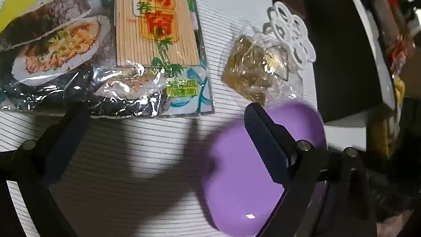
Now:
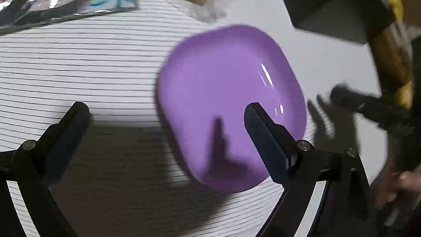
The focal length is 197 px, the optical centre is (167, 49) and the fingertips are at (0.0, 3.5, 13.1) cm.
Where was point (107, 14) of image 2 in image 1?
[187, 116]
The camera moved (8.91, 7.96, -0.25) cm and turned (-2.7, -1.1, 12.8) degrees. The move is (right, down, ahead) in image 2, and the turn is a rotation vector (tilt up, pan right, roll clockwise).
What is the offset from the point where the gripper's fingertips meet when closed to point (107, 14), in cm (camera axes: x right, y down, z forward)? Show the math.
In image 1: (187, 116)
Lens distortion: small
Corrected for the turn = (187, 116) rotated by (2.7, 1.1, -12.8) degrees = (204, 100)
Shift in x = 204 - 107 = 97 px
Pixels from centre = 204 - 167 = 37 px
Depth = (focal length × move right - pixels from centre × move ahead) / shift = (197 × 8.91 - 37 × (-0.25)) / 97 = (1755.27 - (-9.25)) / 97 = 1764.52 / 97 = 18.2 cm
Right of the camera ≈ -5.7 cm
Down from the camera ≈ -3.4 cm
From the fingertips = (right, down, depth) - fingertips = (-5.7, -3.4, 18.2) - (0.0, 3.5, 13.1) = (-5.7, -6.9, 5.1) cm
Would the fingertips close on that exact spot? no
